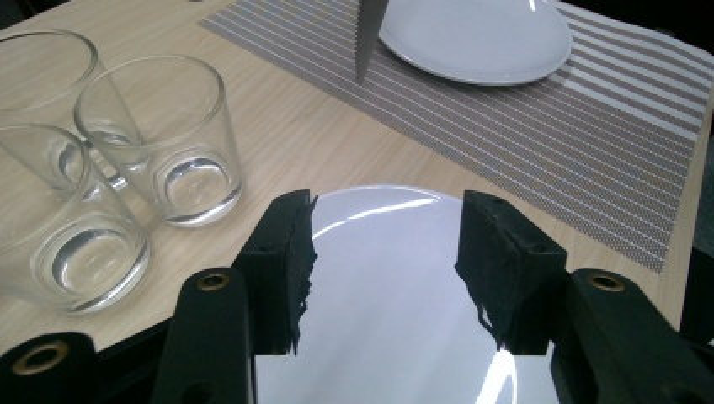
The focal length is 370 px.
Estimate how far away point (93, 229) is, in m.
0.173
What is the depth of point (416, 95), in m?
0.327
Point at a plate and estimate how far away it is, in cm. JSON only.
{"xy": [492, 42], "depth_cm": 36.6}
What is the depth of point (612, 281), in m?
0.069
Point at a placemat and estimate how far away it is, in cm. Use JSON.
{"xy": [578, 138], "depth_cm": 30.7}
